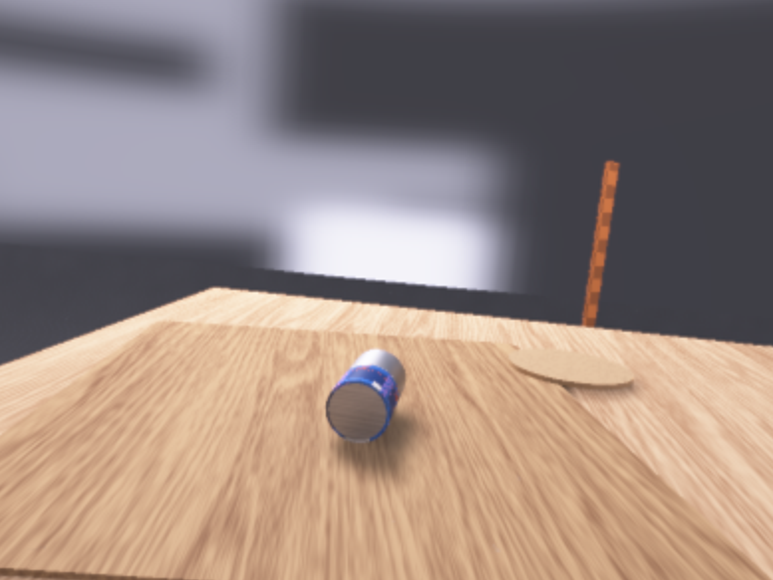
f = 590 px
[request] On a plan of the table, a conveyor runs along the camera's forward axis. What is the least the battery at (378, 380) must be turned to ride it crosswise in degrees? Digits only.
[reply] 80
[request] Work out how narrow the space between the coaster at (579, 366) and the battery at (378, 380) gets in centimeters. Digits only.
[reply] 12.7
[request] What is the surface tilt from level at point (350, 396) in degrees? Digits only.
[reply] 90
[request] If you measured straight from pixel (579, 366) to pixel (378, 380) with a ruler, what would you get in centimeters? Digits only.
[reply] 22.1
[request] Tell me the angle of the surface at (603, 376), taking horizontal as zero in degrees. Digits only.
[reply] 2
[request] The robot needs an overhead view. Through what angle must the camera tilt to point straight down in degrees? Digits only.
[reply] 80
